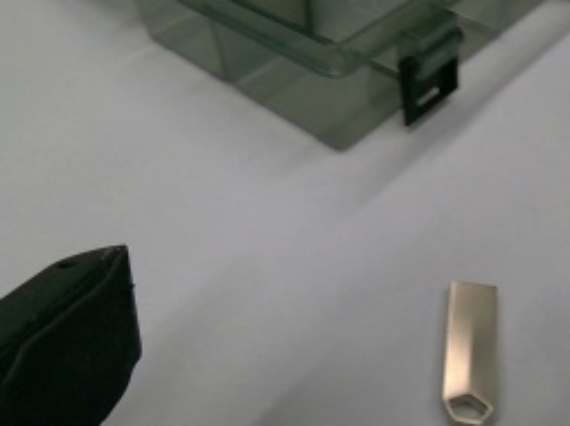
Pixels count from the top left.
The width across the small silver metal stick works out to 1.3 centimeters.
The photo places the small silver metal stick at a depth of 12.0 centimeters.
